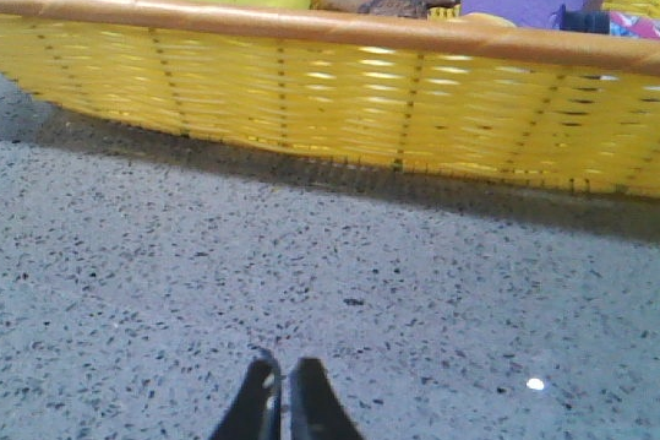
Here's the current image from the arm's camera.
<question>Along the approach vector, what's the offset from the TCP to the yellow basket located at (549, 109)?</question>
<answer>The yellow basket located at (549, 109): 10.0 cm.</answer>
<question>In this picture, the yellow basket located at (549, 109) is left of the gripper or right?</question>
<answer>From what I can see, right.</answer>
